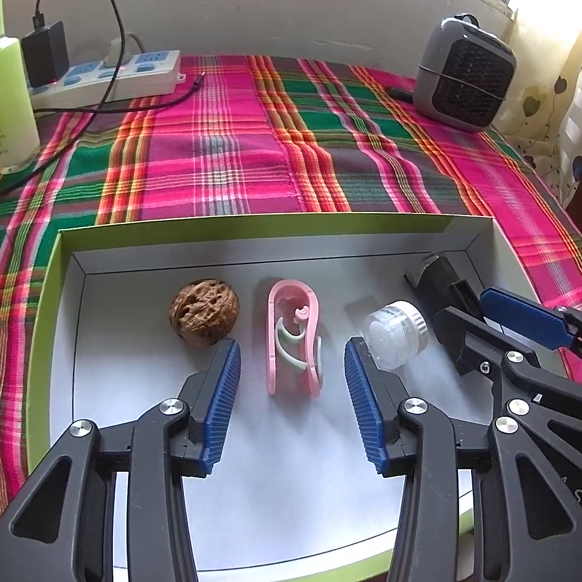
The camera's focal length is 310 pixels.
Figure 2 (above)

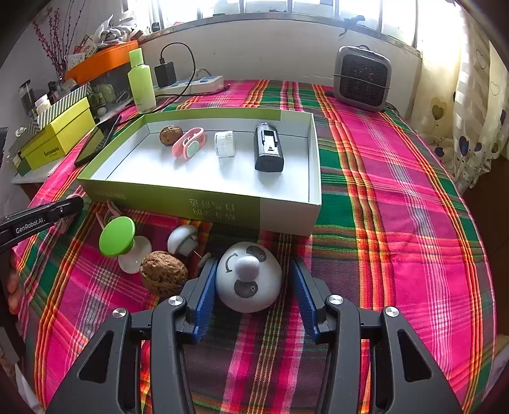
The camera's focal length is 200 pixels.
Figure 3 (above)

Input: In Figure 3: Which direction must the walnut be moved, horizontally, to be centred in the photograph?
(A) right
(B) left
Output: (A) right
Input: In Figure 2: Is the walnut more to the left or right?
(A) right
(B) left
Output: (B) left
